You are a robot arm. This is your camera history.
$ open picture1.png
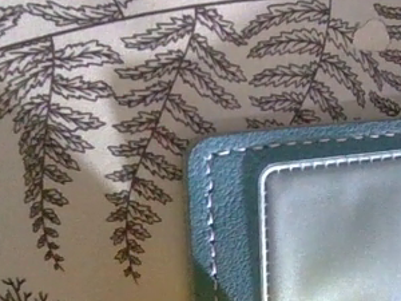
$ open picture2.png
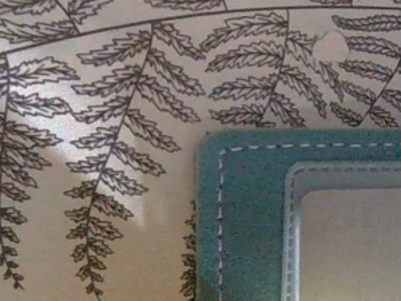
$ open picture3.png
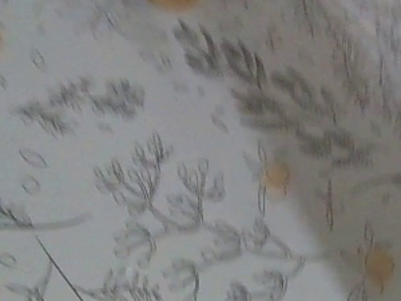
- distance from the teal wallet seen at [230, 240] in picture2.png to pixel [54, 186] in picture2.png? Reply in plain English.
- Around 3.1 centimetres.
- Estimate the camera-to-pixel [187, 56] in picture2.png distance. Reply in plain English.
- It's about 8.7 centimetres away.
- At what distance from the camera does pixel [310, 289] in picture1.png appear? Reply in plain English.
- I'd estimate 9.4 centimetres.
